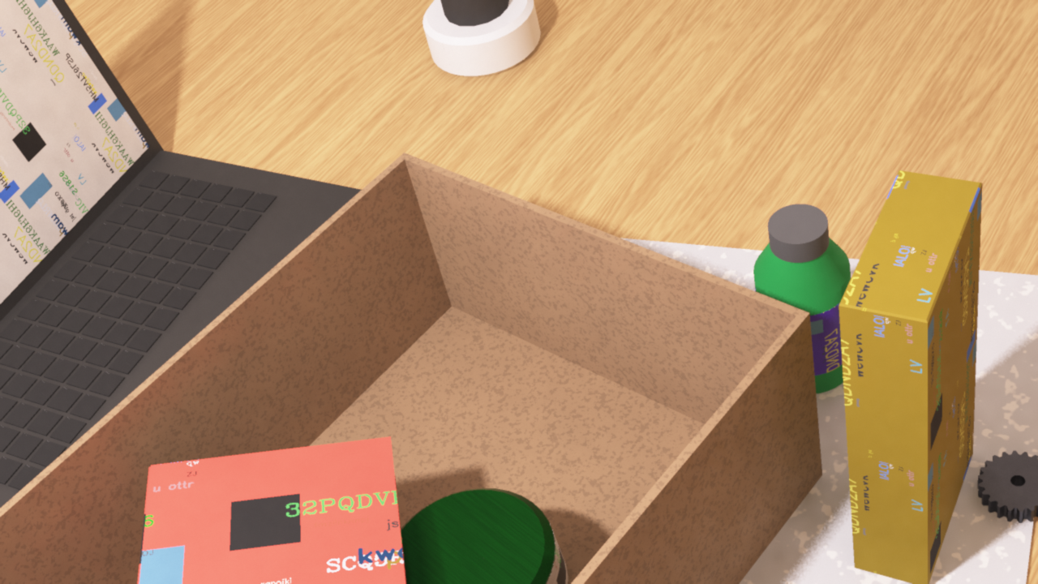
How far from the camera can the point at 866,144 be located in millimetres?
925

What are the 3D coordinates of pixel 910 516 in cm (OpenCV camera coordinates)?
(17.6, 10.1, 65.5)

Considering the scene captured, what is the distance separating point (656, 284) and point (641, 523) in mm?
155

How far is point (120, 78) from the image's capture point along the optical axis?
1.155 meters

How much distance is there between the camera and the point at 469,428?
81.2cm

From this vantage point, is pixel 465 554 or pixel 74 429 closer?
pixel 465 554

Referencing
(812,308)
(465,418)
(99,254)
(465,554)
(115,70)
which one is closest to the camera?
(465,554)

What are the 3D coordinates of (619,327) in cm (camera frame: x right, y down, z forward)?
(5.4, 1.9, 77.3)

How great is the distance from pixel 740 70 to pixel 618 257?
32.4cm

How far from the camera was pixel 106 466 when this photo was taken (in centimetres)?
71.3

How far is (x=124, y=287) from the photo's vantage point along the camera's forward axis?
3.108ft

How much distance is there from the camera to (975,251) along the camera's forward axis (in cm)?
63.1

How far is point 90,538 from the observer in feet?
2.365

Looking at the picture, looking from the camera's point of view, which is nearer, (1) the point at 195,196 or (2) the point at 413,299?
(2) the point at 413,299

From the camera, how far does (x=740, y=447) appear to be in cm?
65.7

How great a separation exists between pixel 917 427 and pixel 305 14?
712 millimetres

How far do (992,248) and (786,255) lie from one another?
0.177 meters

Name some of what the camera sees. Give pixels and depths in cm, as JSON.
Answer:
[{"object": "laptop", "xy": [110, 238], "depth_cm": 98.8}]
